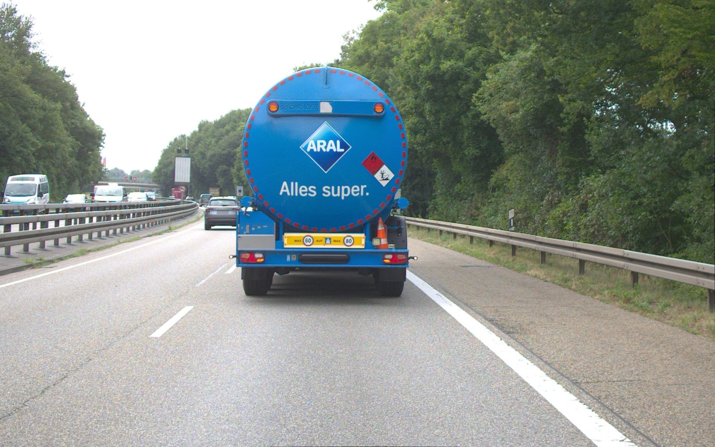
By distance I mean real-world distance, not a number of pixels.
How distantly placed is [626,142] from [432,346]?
79.6 feet

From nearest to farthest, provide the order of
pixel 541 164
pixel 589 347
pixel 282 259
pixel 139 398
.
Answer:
pixel 139 398
pixel 589 347
pixel 282 259
pixel 541 164

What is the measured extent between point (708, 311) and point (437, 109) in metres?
42.3

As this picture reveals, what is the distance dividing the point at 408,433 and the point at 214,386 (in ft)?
8.23

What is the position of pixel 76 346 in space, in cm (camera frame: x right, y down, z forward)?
(-280, 127, 1279)

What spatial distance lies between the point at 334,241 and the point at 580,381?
6.96 meters

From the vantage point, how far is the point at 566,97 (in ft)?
133

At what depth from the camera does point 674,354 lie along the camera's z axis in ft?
41.7

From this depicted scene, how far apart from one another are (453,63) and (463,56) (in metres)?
1.61

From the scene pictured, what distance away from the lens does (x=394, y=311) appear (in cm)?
1716

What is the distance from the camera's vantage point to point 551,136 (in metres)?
49.3

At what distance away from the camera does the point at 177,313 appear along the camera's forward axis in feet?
54.0

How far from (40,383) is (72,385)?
0.29 m

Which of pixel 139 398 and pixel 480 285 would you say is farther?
pixel 480 285

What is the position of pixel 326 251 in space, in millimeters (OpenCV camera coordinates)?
(-394, 436, 17279)

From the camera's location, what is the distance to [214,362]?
11.7 meters

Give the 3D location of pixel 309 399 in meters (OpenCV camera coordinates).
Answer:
(-0.35, 1.36, 9.65)

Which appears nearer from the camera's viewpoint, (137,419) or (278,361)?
(137,419)

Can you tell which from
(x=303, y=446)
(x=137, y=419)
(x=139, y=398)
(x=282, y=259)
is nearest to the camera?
(x=303, y=446)

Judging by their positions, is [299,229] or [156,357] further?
[299,229]

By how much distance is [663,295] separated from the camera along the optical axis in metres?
18.4

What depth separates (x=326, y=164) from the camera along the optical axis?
17423mm

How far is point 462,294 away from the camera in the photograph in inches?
804
